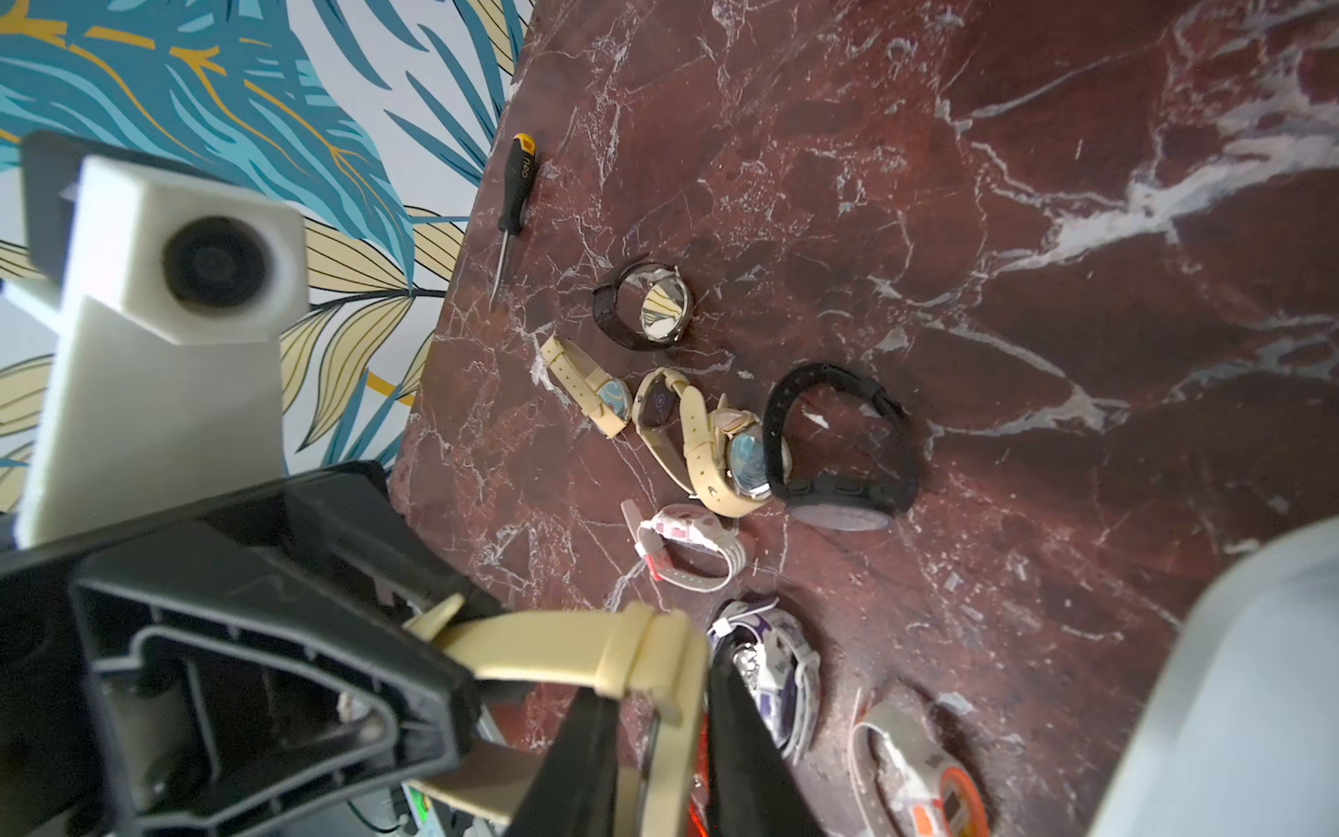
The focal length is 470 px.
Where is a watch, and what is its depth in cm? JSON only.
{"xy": [597, 390], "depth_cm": 32.8}
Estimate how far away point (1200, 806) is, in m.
0.14
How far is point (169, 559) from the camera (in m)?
0.10
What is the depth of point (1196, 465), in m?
0.16
